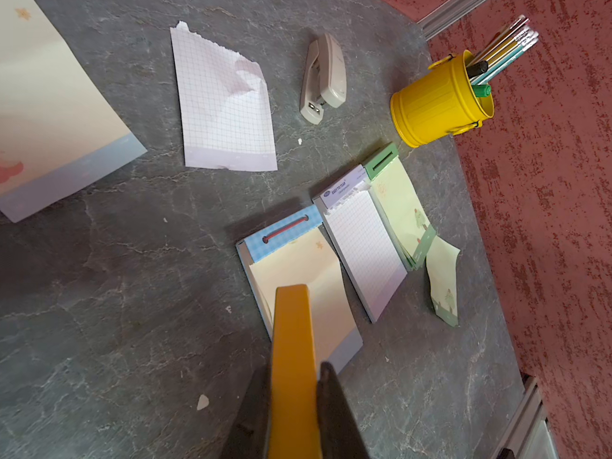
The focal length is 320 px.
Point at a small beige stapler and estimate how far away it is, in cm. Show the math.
Pixel: (326, 67)
Edge pixels: (319, 122), (331, 36)
Apparent size = √((331 - 319)² + (122 - 36)²) = 87 px
Physical size ≈ 9.7 cm
Distance = focal length · physical size / apparent size = 320 · 9.7 / 87 = 35.7 cm
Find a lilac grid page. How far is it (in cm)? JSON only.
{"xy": [223, 91], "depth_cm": 28.5}
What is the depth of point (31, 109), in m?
0.192
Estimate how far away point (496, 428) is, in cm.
47.6
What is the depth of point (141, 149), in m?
0.231
